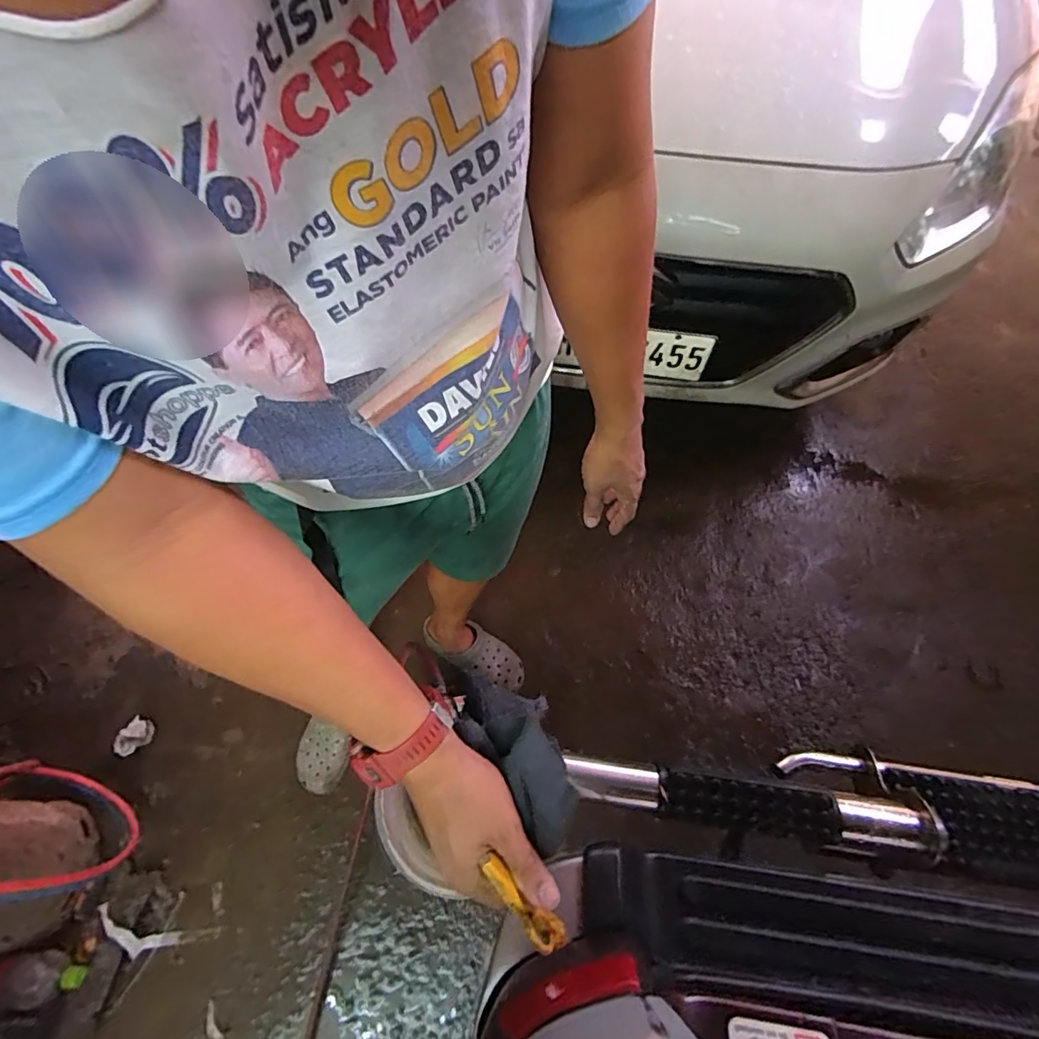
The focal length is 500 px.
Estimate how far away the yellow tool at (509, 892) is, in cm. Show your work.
Edge pixels: (488, 853), (558, 950)
Physical size across the line of sight ≈ 8.6 cm
Apparent size = √((558 − 488)² + (950 − 853)²) = 120 px
Distance = focal length × physical size ÷ apparent size = 500 × 8.6 ÷ 120 = 35.8 cm
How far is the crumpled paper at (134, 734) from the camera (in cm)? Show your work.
Edge pixels: (114, 754), (152, 721)
Physical size across the line of sight ≈ 11.5 cm
Apparent size = √((152 − 114)² + (754 − 721)²) = 50 px
Distance = focal length × physical size ÷ apparent size = 500 × 11.5 ÷ 50 = 115.0 cm
